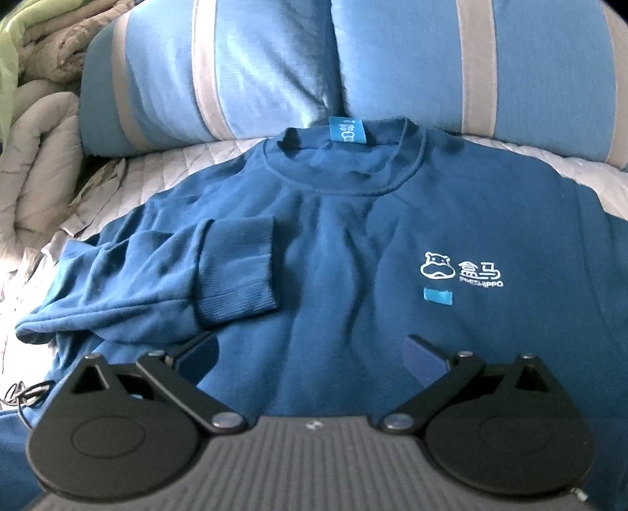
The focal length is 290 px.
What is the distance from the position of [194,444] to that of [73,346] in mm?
263

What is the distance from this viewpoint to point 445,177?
0.824 feet

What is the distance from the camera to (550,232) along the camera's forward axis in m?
0.17

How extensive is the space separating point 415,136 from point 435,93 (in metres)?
0.08

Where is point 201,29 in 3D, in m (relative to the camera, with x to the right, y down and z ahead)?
(-0.164, -0.351, 0.307)

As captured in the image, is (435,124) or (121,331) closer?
(121,331)

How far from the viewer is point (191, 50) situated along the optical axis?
32.8 centimetres

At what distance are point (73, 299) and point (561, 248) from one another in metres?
0.45

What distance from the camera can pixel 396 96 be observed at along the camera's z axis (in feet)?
1.00

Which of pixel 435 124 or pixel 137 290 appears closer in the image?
pixel 137 290

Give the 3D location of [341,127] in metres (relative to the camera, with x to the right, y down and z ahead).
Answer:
(0.034, -0.155, 0.303)

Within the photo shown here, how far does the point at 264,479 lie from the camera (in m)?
0.04

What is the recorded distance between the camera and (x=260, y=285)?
0.652 feet

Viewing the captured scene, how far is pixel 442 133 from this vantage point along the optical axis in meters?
0.26

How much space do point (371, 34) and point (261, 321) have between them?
1.118 feet

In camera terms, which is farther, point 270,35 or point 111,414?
point 270,35

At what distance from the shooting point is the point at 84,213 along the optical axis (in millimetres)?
416
